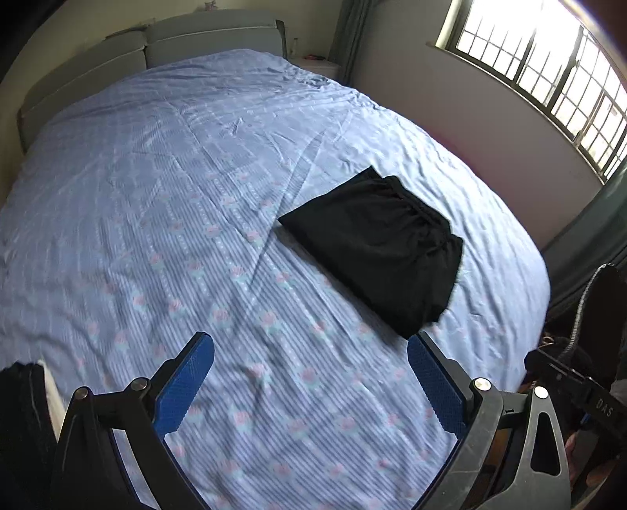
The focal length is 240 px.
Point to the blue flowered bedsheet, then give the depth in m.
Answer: column 177, row 204, 0.38 m
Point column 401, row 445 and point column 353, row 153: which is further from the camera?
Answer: point column 353, row 153
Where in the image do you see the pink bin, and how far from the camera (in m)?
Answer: not in this picture
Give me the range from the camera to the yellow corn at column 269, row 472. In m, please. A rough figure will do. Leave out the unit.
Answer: yellow corn not found
